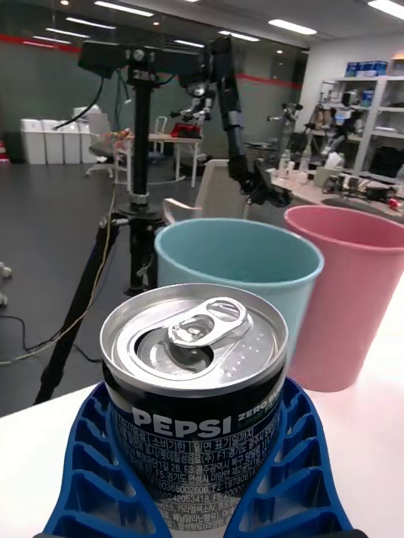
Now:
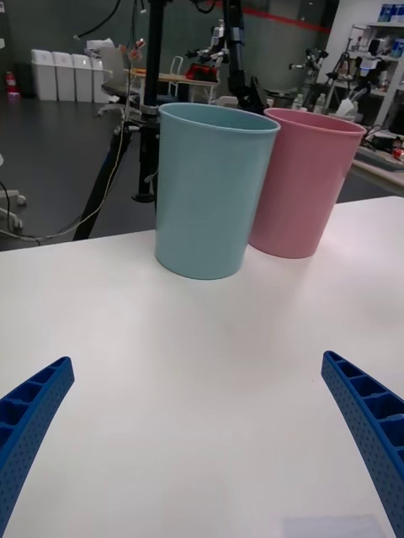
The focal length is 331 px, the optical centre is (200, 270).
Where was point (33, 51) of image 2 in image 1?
[22, 121]
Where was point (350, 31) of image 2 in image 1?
[320, 86]
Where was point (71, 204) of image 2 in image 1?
[60, 273]
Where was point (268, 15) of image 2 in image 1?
[244, 76]
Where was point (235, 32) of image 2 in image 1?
[232, 116]
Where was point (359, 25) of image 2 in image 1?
[329, 80]
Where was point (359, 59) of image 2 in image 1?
[333, 110]
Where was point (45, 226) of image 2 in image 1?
[31, 300]
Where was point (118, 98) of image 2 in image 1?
[105, 158]
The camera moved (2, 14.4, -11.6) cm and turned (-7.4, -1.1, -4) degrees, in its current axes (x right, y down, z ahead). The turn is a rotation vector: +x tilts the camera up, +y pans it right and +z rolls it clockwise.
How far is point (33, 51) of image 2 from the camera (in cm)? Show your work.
In image 1: (22, 121)
Lens distortion: small
Corrected for the turn = (22, 121) rotated by (7.4, 1.1, 4) degrees = (30, 55)
Disparity in y = 55 - 51 = 4 px, too small to triangulate
Depth: about 517.7 cm
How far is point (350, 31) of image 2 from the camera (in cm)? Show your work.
In image 1: (320, 86)
Lens distortion: small
Corrected for the turn = (320, 86) rotated by (7.4, 1.1, 4) degrees = (353, 34)
Disparity in x = 353 - 350 = 3 px, too small to triangulate
Depth: about 663.7 cm
